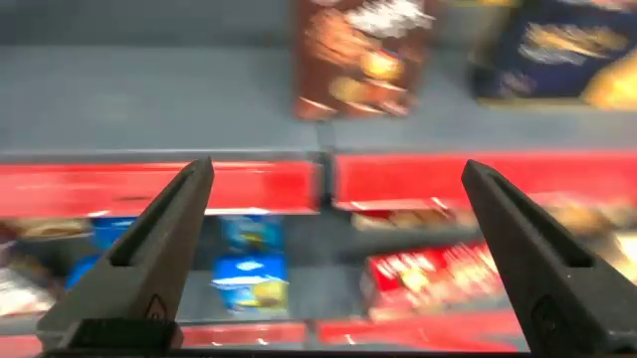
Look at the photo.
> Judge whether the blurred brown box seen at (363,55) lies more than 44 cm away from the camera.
no
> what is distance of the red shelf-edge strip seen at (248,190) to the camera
Estimated at 24.7 cm.
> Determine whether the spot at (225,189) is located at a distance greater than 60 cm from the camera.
no
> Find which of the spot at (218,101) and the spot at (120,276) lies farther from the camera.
the spot at (218,101)
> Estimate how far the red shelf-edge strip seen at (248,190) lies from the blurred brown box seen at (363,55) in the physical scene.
roughly 13.1 cm
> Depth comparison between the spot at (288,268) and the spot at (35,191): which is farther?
The spot at (288,268) is farther.
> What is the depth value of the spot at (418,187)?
It's 25.7 cm away.
